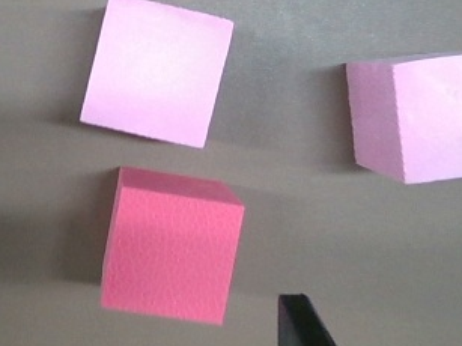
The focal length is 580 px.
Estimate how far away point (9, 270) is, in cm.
33.1
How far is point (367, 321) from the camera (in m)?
0.34
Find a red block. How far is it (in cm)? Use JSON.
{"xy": [173, 245], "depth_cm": 27.2}
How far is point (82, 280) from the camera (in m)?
0.33
